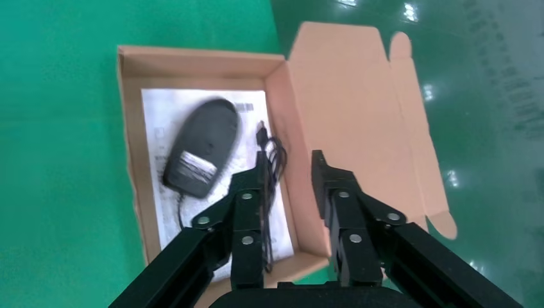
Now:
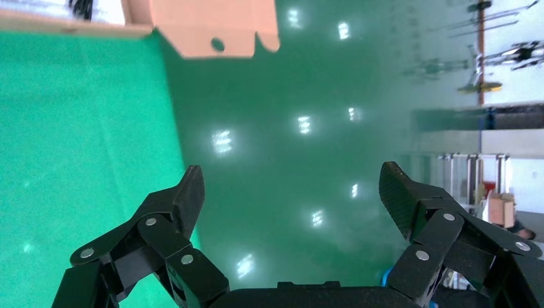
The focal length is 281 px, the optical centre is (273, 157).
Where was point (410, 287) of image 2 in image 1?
on the gripper
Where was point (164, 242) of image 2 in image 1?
on the gripper
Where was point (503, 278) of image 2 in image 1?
on the gripper
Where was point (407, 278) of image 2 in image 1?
on the gripper
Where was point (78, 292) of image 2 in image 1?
on the gripper
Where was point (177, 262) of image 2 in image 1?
on the gripper
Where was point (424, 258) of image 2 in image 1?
on the gripper
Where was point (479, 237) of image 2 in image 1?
on the gripper
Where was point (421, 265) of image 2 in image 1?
on the gripper
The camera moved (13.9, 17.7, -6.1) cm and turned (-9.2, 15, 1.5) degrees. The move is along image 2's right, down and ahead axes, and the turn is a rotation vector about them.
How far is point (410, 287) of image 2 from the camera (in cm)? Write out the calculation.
Same point in image 1: it moves with the camera, so can't triangulate
Depth: about 7.0 cm
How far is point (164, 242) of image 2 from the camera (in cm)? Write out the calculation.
Same point in image 1: it moves with the camera, so can't triangulate
Depth: about 8.9 cm
